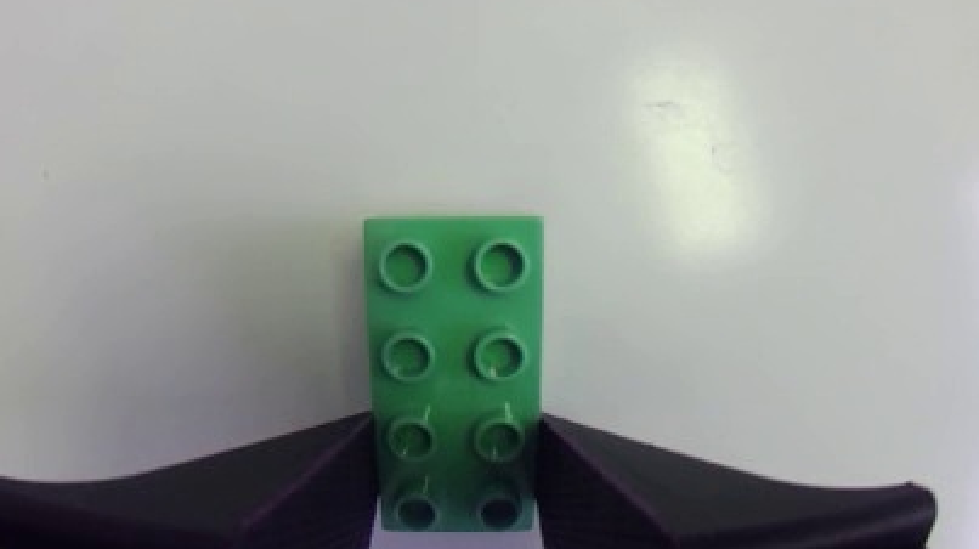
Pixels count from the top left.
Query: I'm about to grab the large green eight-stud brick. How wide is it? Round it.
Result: 0.03 meters.
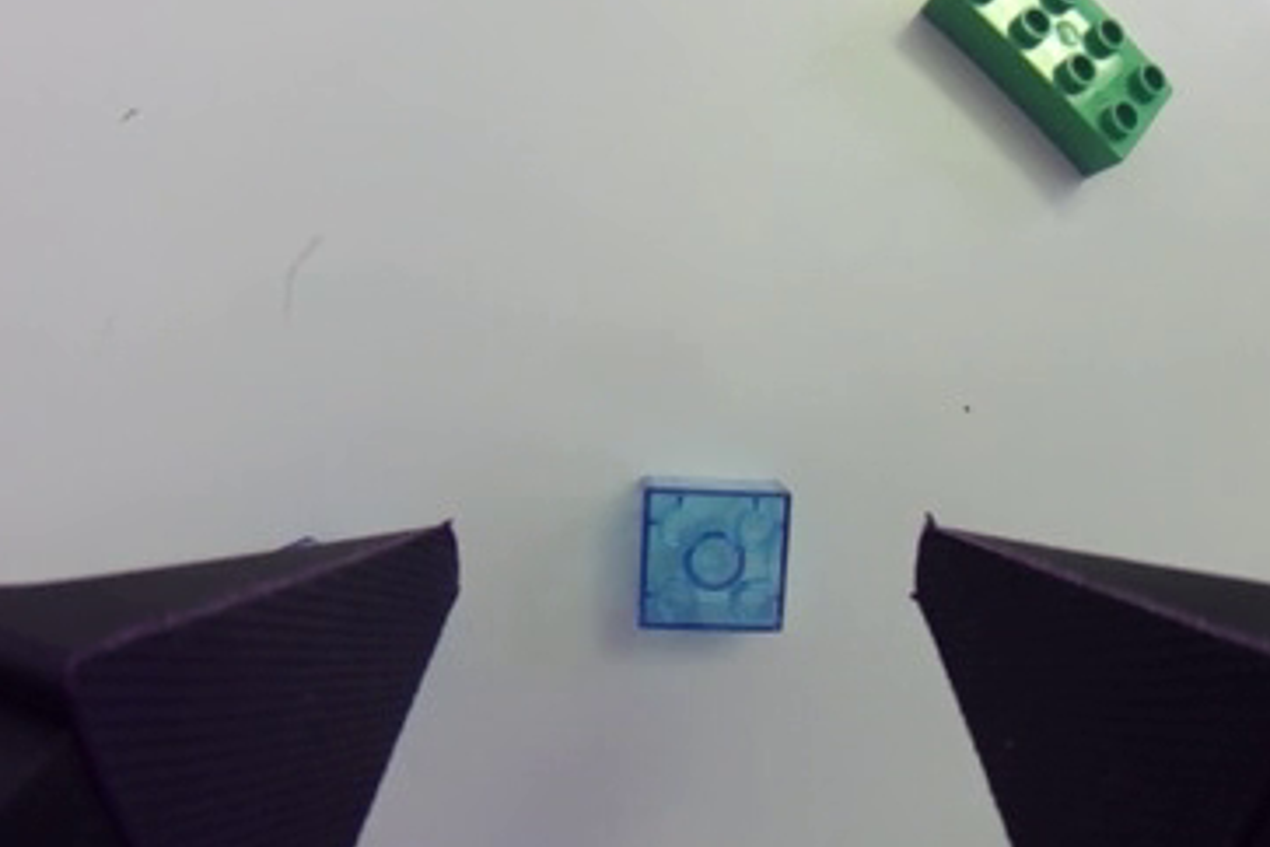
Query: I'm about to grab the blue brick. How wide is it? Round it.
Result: 0.03 meters.
